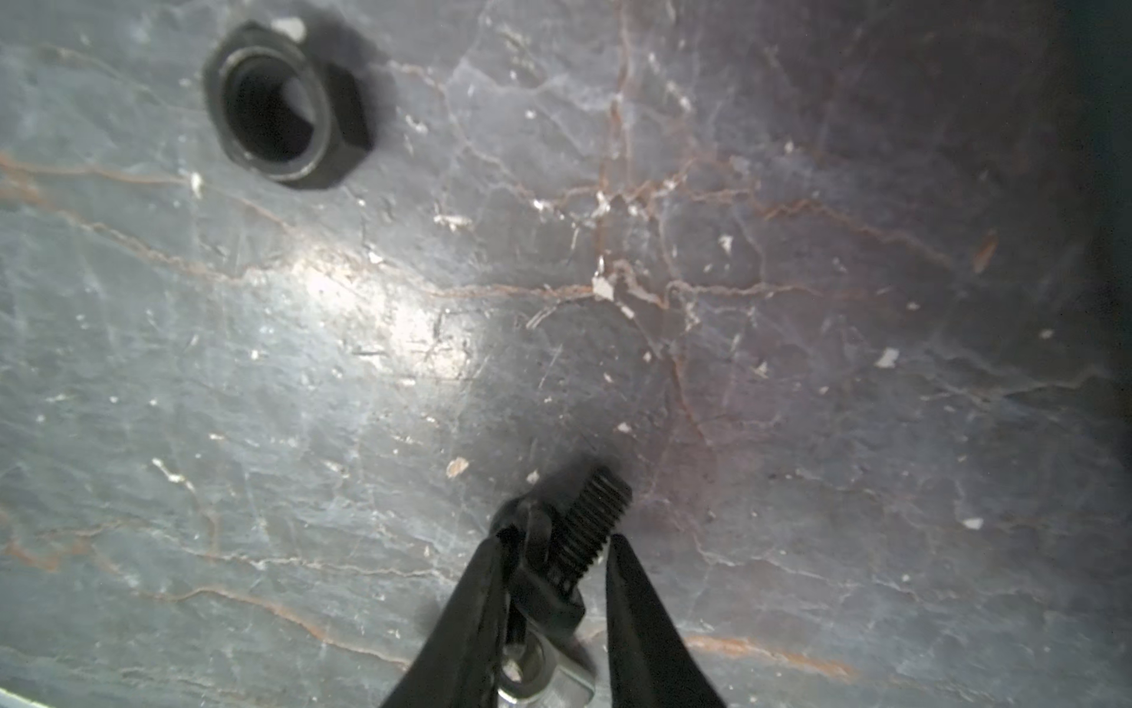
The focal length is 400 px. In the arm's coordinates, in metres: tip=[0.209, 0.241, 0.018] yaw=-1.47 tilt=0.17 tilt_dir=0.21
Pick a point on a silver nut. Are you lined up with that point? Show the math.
Silver nut: at (539, 667)
Spot straight below the gripper: (559, 569)
Offset right in the picture ≈ -0.005 m
Offset up in the picture ≈ -0.033 m
Picture right, in the arm's axes = (cos(yaw), sin(yaw)) = (cos(-1.47), sin(-1.47)) = (0.101, -0.995)
Picture up, in the arm's axes = (-sin(yaw), cos(yaw)) = (0.995, 0.101)
Move = offset right * picture right + offset up * picture up = -0.005 * (0.101, -0.995) + (-0.033) * (0.995, 0.101) = (-0.033, 0.002) m
Target = tip + move = (0.209, 0.241) + (-0.033, 0.002) = (0.176, 0.243) m
Distance to move = sqrt((-0.033)^2 + 0.002^2) = 0.033 m
Lined up (within 0.02 m)? 0.033 >= 0.02, so no
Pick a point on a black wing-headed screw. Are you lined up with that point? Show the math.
Black wing-headed screw: at (592, 521)
Spot straight below the gripper: (559, 569)
Offset right in the picture ≈ 0.007 m
Offset up in the picture ≈ 0.011 m
Picture right, in the arm's axes = (cos(yaw), sin(yaw)) = (cos(-1.47), sin(-1.47)) = (0.101, -0.995)
Picture up, in the arm's axes = (-sin(yaw), cos(yaw)) = (0.995, 0.101)
Move = offset right * picture right + offset up * picture up = 0.007 * (0.101, -0.995) + 0.011 * (0.995, 0.101) = (0.012, -0.006) m
Target = tip + move = (0.209, 0.241) + (0.012, -0.006) = (0.221, 0.235) m
Distance to move = sqrt(0.012^2 + (-0.006)^2) = 0.013 m
Lined up (within 0.02 m)? 0.013 < 0.02, so yes
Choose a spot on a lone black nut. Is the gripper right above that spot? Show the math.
Lone black nut: at (285, 105)
Spot straight below the gripper: (559, 569)
Offset right in the picture ≈ -0.050 m
Offset up in the picture ≈ 0.093 m
Picture right, in the arm's axes = (cos(yaw), sin(yaw)) = (cos(-1.47), sin(-1.47)) = (0.101, -0.995)
Picture up, in the arm's axes = (-sin(yaw), cos(yaw)) = (0.995, 0.101)
Move = offset right * picture right + offset up * picture up = -0.050 * (0.101, -0.995) + 0.093 * (0.995, 0.101) = (0.087, 0.059) m
Target = tip + move = (0.209, 0.241) + (0.087, 0.059) = (0.296, 0.300) m
Distance to move = sqrt(0.087^2 + 0.059^2) = 0.105 m
Lined up (within 0.02 m)? 0.105 >= 0.02, so no
